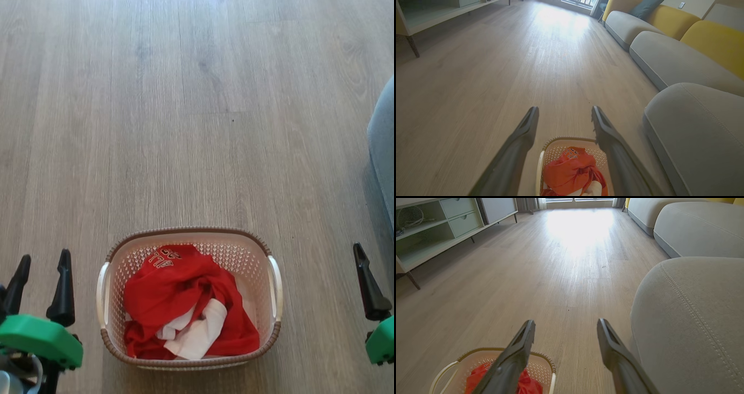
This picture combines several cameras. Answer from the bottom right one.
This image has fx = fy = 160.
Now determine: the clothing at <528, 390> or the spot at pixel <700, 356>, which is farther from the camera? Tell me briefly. The clothing at <528, 390> is the farther one.
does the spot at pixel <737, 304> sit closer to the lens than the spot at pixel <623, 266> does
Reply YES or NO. YES
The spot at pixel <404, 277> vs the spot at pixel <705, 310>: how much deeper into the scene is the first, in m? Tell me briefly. Estimated 0.92m.
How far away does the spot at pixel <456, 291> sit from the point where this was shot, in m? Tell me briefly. It's 1.01m away.
